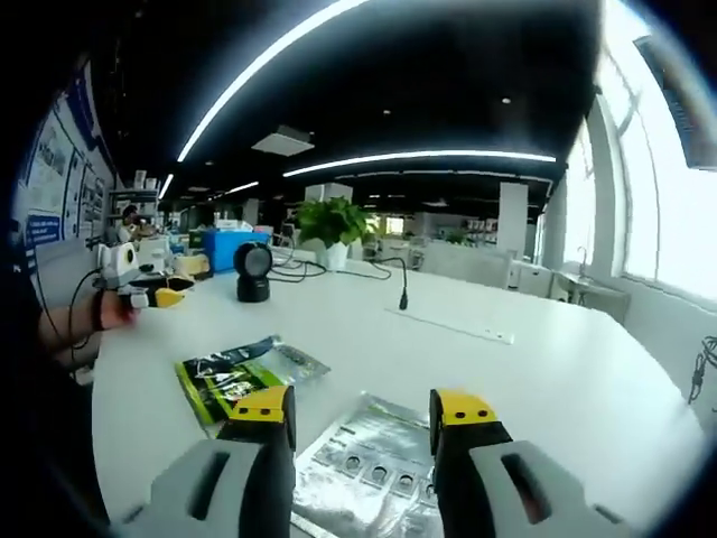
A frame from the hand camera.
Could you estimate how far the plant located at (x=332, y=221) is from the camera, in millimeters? Approximately 924 mm
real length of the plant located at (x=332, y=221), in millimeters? Approximately 273 mm
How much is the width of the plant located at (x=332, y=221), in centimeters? Approximately 18.4 cm
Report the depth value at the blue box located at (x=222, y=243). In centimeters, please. Approximately 68.6 cm
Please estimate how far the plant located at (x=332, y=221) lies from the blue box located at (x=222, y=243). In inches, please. Approximately 17.2 in
